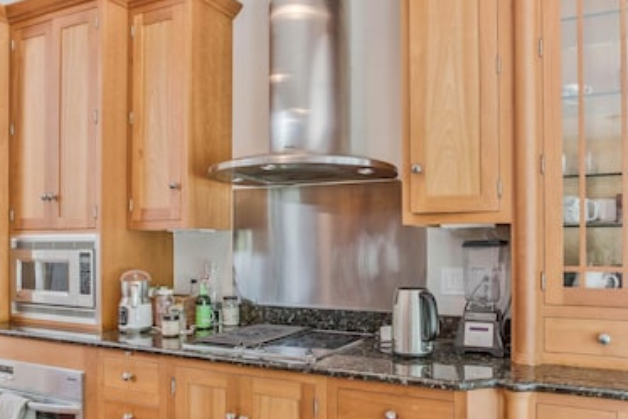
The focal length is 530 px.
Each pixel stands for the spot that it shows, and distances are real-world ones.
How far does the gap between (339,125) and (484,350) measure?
116cm

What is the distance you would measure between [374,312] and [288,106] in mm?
1003

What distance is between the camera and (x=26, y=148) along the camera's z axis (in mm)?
2871

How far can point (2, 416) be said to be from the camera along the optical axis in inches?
97.1

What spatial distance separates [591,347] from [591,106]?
31.4 inches

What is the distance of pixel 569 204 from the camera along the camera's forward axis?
172 centimetres

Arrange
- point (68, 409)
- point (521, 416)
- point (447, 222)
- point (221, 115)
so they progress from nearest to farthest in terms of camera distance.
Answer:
point (521, 416) < point (447, 222) < point (68, 409) < point (221, 115)

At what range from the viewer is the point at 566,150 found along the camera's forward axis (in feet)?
5.71

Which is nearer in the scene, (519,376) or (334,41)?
(519,376)

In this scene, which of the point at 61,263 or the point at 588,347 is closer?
the point at 588,347

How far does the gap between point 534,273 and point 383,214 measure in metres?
0.82

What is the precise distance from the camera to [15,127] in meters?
2.91

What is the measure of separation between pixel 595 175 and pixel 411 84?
72 cm

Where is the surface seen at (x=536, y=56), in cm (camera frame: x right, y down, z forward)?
(76, -52, 178)

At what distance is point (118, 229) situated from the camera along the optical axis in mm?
2641

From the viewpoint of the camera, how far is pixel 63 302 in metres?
2.65

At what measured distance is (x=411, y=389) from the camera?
1.62 meters

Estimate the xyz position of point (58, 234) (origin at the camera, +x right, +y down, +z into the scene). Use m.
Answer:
(-1.26, 0.13, 2.71)

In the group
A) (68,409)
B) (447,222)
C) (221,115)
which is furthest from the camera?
(221,115)

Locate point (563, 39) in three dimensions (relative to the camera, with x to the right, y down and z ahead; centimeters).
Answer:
(85, -57, 178)

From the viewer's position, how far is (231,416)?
1.92 m

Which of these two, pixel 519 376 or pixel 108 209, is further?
pixel 108 209

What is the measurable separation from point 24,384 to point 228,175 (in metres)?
1.36
